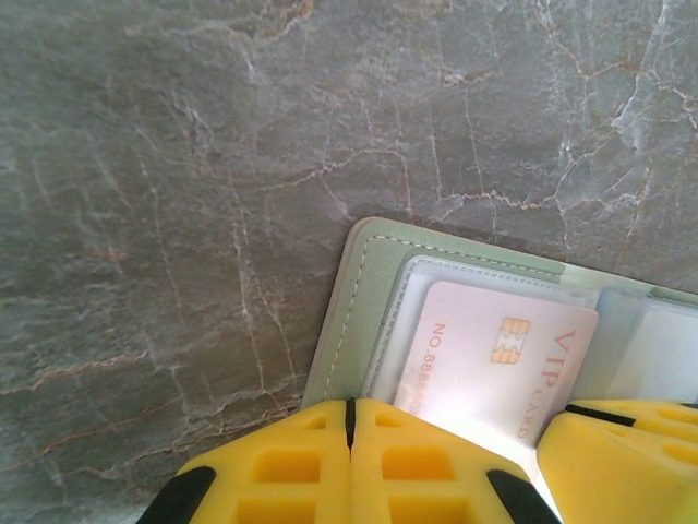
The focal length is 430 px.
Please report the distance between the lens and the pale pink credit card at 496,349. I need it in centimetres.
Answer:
10.2 centimetres
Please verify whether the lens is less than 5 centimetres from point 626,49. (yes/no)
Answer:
No
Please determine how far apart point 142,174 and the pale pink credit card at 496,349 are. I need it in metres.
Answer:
0.084 metres
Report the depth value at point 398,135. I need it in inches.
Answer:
3.2 inches
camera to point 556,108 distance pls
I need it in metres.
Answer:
0.095 metres
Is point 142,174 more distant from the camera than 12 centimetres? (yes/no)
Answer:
No
